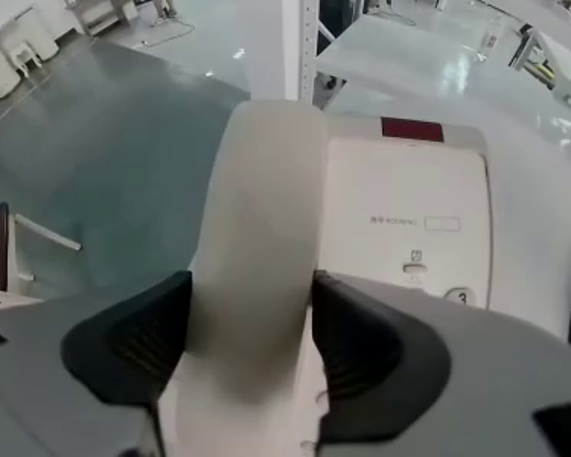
> Please estimate how far the spot at pixel column 107, row 98 lies from the spot at pixel column 421, row 163. (Unit: cm) Tell me briefly.
About 201.3 centimeters, straight-line.
> What's the camera's distance to the spot at pixel column 393, row 172? (Unit: cm) Tell me briefly.
12.9 centimeters, roughly.
> Figure out whether the spot at pixel column 165, row 44 or the spot at pixel column 242, row 242 is nearer the camera. Tell me briefly.
The nearer one is the spot at pixel column 242, row 242.
> Is the gap between the camera and the spot at pixel column 51, row 54 smaller than 110 centimeters?
No.
> Does the spot at pixel column 421, row 163 appear closer to the camera than the spot at pixel column 107, row 98 in this picture?
Yes.
> Find the distance between the spot at pixel column 242, row 242 and the spot at pixel column 51, row 54. (Unit: cm) Tell me briefly.
That's roughly 383.4 centimeters.
> what depth is the spot at pixel column 61, row 134 at
(Unit: cm) Tell me briefly.
About 109.3 centimeters.
> what's the real distance the spot at pixel column 61, row 134 to the spot at pixel column 393, row 172
(Unit: cm) Tell me briefly.
About 199.7 centimeters.
